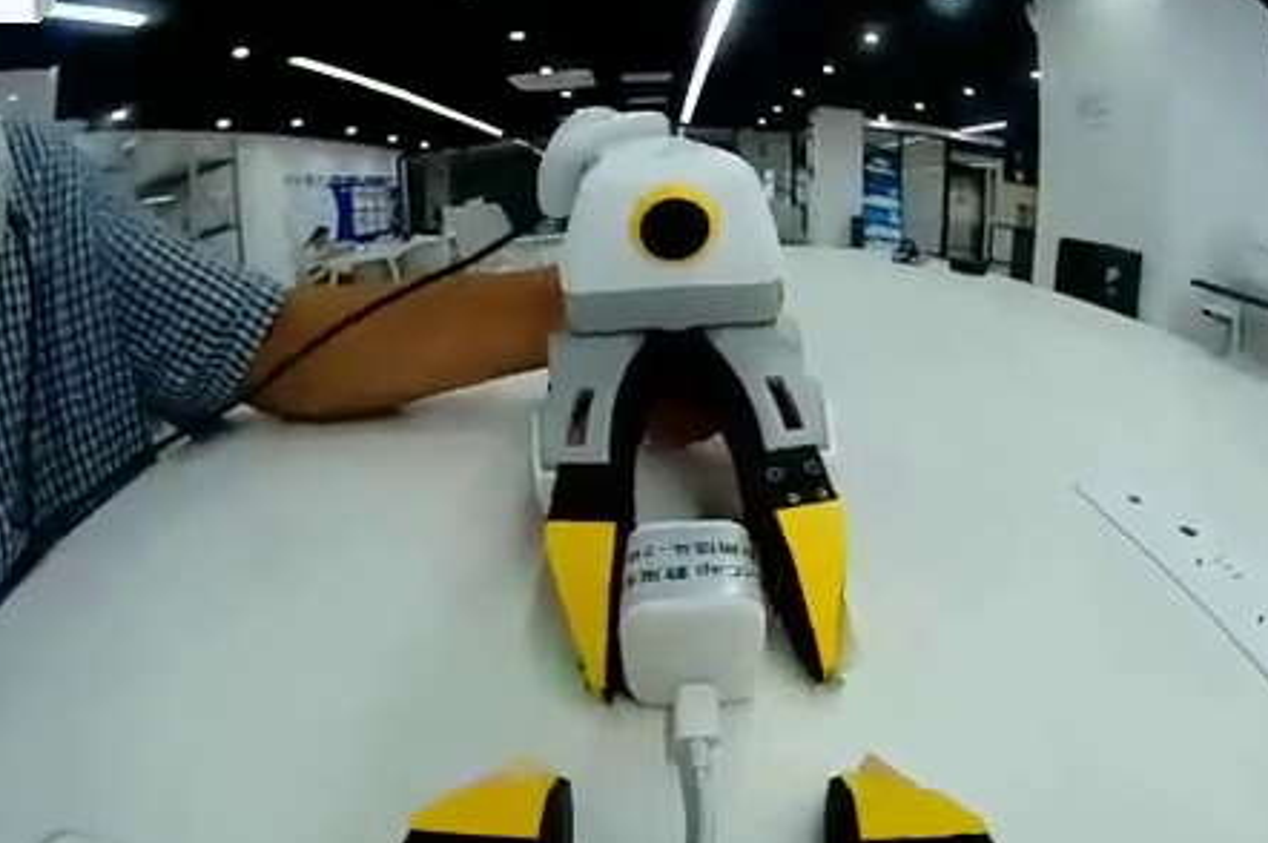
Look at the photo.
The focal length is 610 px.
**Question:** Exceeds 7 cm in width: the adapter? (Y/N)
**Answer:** N

